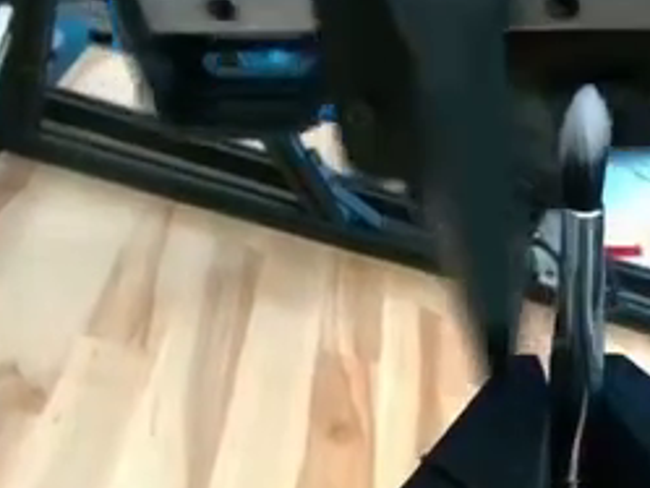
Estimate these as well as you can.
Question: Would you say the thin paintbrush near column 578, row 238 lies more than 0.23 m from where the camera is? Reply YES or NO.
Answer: NO

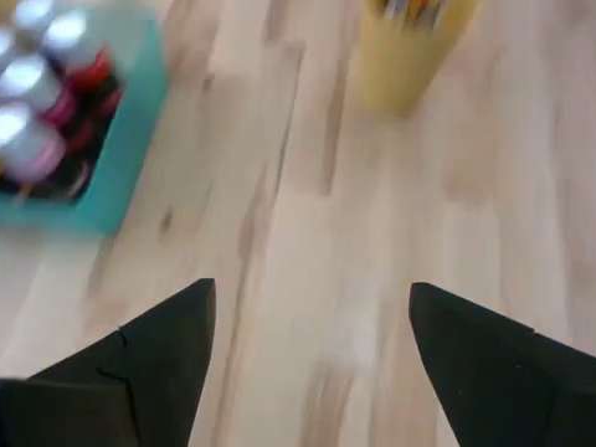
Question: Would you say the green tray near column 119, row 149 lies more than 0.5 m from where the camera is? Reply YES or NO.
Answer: NO

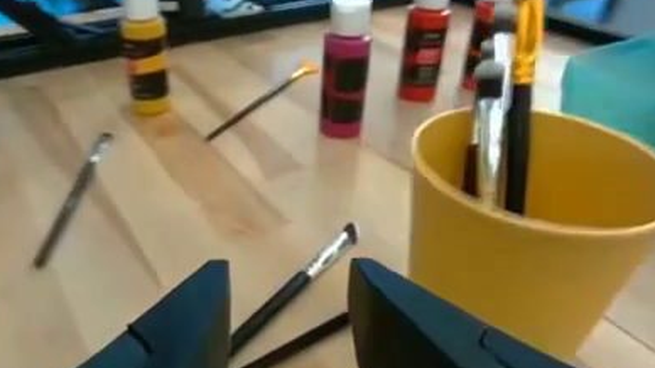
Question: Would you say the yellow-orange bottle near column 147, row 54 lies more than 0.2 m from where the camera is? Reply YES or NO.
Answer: YES

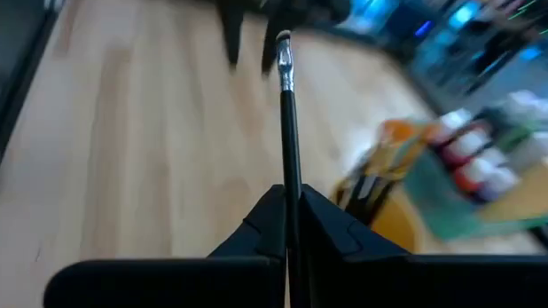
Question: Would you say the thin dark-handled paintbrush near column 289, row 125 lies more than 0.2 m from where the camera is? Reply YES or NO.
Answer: NO

